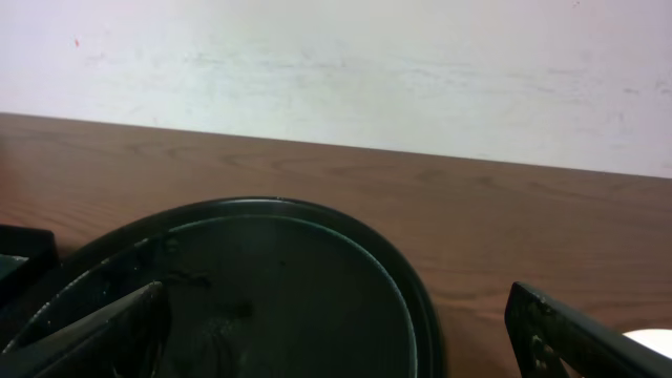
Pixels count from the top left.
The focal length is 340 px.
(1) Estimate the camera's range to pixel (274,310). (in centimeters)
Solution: Pixel (274,310) has a depth from the camera of 29.9cm.
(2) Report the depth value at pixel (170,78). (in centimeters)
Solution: The camera is separated from pixel (170,78) by 64.9cm.
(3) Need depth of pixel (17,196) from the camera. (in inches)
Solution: The distance from the camera to pixel (17,196) is 18.3in.
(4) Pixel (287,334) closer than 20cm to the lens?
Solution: No.
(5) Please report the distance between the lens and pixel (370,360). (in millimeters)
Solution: In this image, the depth of pixel (370,360) is roughly 258mm.
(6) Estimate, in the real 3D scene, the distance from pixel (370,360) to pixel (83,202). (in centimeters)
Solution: Pixel (370,360) and pixel (83,202) sit about 42.7cm from each other.
